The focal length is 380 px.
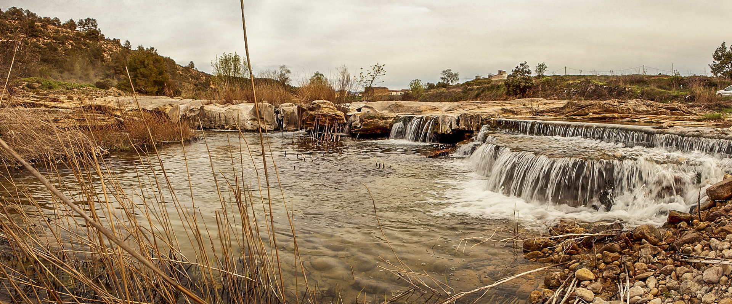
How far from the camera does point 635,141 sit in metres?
7.33

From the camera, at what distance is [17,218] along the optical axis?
158 inches

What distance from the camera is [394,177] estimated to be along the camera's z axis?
22.9 ft

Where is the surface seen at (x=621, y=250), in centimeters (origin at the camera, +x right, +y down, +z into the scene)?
(193, 74, 288)

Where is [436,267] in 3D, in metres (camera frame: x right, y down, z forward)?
(0.58, 0.95, 3.13)

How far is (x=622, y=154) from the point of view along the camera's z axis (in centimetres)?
576

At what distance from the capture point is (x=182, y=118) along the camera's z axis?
13859 mm

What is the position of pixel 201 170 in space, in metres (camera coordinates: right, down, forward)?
(-3.19, 0.36, 7.43)

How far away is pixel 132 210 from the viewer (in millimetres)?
2115

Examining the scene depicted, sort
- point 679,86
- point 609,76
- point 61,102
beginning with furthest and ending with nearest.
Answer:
point 609,76
point 679,86
point 61,102

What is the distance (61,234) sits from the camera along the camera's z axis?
3.67 m

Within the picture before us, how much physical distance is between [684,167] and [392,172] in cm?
442

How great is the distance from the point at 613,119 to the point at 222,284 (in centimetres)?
1110

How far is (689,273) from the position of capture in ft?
7.57

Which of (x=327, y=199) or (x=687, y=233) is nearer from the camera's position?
(x=687, y=233)

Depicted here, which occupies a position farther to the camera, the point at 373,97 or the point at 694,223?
the point at 373,97

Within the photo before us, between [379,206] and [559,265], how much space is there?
2.52m

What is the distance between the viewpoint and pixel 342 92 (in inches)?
687

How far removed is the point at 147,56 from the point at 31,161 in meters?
22.5

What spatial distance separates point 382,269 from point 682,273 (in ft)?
6.45

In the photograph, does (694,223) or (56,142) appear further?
(56,142)

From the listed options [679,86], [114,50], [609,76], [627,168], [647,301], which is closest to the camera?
[647,301]

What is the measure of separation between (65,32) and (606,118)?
2002 inches
